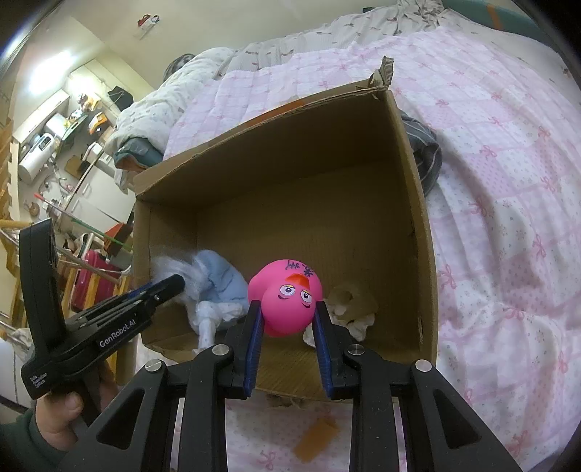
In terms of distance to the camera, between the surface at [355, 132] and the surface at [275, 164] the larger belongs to the surface at [275, 164].
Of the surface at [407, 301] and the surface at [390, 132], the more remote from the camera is the surface at [407, 301].
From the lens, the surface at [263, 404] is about 19.4 cm away.
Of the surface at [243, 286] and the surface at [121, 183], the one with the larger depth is the surface at [121, 183].
